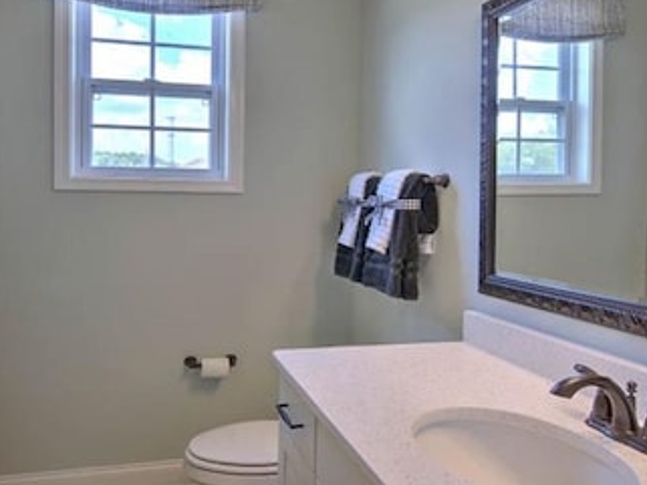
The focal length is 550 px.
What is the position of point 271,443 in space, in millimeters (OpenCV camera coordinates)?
(-193, 697, 1973)

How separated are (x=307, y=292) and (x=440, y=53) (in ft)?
3.86

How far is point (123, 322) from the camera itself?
7.47 ft

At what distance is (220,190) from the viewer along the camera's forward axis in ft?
7.72

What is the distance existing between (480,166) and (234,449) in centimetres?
122

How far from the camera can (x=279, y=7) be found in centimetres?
238

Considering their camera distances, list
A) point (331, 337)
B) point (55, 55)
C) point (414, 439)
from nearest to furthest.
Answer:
1. point (414, 439)
2. point (55, 55)
3. point (331, 337)

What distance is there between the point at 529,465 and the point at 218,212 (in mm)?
1583

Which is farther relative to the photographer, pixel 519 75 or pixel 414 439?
pixel 519 75

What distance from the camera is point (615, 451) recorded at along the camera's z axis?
3.35 feet

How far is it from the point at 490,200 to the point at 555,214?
22 centimetres

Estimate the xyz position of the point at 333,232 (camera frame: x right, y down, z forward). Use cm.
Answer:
(3, -5, 256)

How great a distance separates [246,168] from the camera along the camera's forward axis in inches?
94.2

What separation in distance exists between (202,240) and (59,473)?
1.11 metres

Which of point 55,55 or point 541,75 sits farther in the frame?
point 55,55

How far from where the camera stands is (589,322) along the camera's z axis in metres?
1.32

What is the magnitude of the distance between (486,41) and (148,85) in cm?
139

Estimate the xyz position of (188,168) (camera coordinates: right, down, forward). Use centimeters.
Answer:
(-60, -33, 236)

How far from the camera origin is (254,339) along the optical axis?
2.47m

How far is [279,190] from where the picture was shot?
2.45m

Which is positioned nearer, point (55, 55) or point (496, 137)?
point (496, 137)

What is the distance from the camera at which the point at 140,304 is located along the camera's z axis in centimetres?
229

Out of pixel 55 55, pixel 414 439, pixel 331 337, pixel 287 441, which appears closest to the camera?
pixel 414 439
